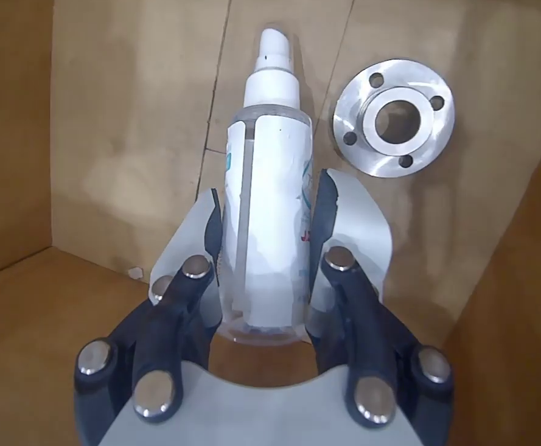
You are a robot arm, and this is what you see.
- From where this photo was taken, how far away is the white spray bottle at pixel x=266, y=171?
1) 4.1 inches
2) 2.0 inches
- 1)
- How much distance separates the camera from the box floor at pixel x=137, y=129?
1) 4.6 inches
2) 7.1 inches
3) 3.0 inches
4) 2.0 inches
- 2)
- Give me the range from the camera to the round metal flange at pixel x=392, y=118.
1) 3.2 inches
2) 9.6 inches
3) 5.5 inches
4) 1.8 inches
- 3)
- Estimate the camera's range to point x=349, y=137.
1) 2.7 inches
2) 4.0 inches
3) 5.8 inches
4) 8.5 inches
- 3)
